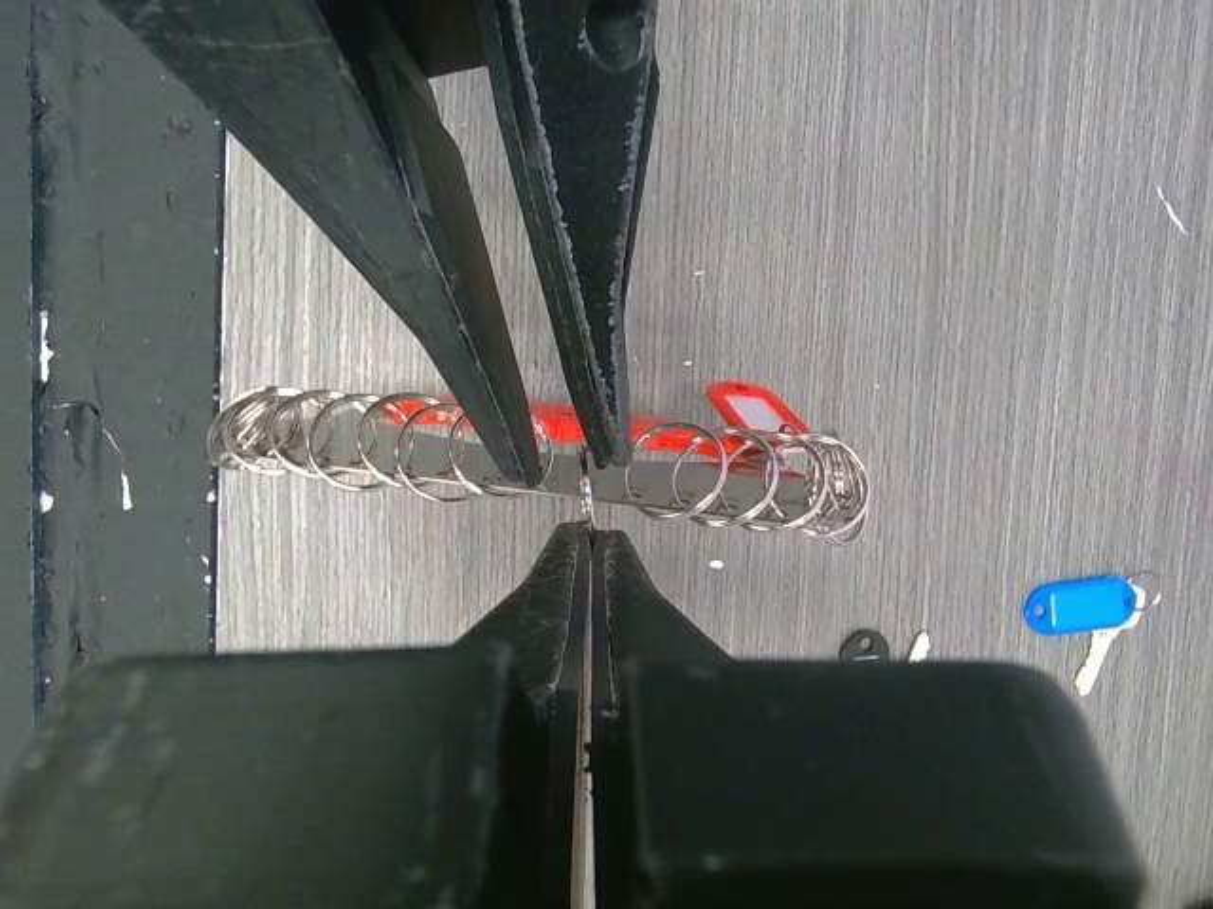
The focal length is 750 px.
<question>From the camera, how far is the small blue-headed key at (1092, 605)?</question>
<answer>Around 313mm.</answer>
<question>Test: the small blue-headed key at (1092, 605) width greater than 10mm? Yes or no?</question>
<answer>Yes.</answer>
<question>Quick question, how long is the small blue-headed key at (1092, 605)?</question>
<answer>Around 50mm.</answer>
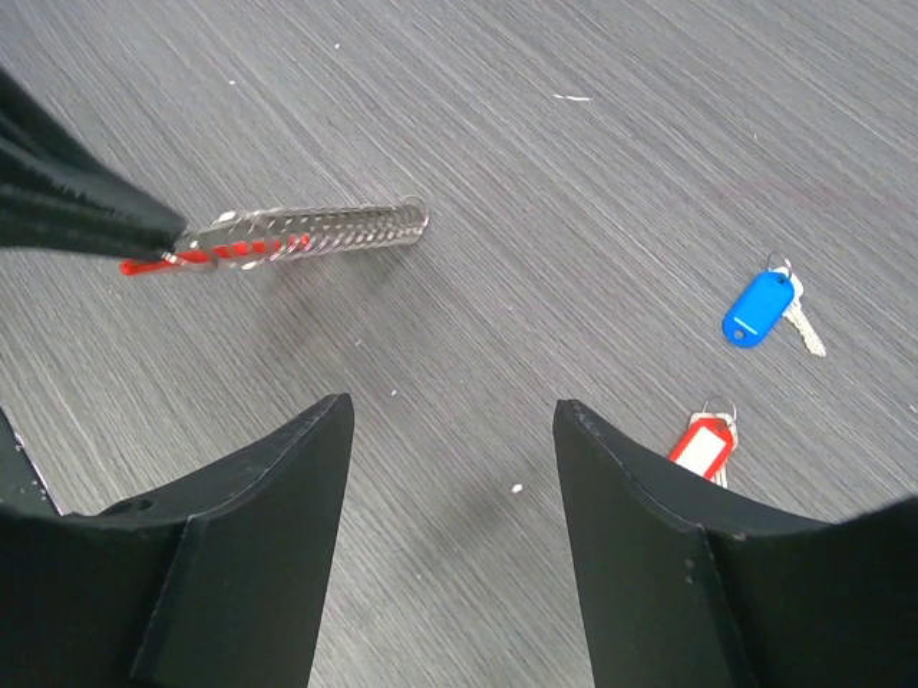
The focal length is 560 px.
<question>From the camera, how far is the blue key at (756, 311)?</question>
<answer>Around 298mm.</answer>
<question>Test: the blue key at (756, 311) width greater than 33mm? Yes or no?</question>
<answer>No.</answer>
